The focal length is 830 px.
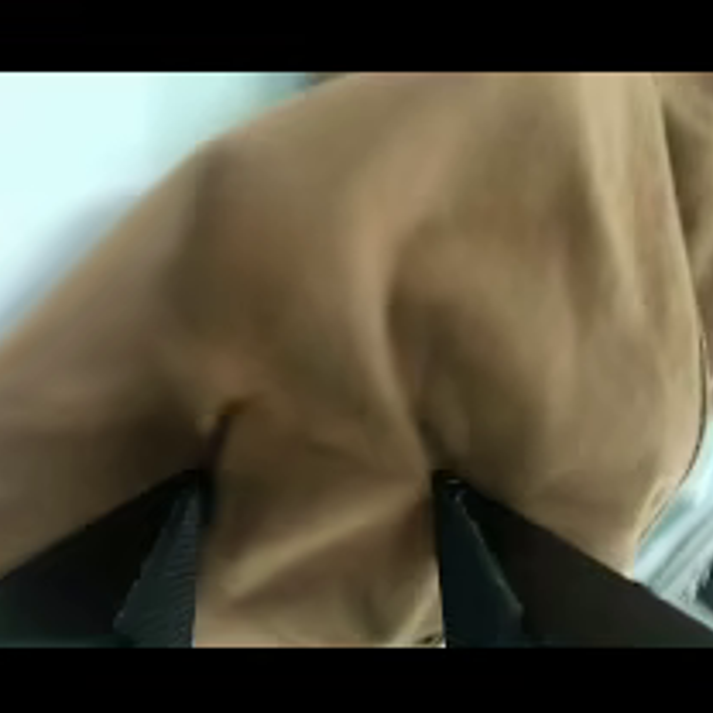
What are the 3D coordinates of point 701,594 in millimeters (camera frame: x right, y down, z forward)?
(272, 189, 654)

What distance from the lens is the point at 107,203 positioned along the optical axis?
0.142 m

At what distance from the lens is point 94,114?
13.6 cm

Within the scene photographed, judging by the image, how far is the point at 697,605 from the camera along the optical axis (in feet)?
2.136

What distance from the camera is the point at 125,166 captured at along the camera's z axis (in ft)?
0.467

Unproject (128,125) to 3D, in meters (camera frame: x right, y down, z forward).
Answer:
(-0.039, -0.040, 0.141)

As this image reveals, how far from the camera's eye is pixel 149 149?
0.145m

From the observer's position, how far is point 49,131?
132 mm

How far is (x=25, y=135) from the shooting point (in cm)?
12.9

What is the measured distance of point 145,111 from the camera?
0.142m

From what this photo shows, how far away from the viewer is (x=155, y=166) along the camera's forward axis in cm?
14.6
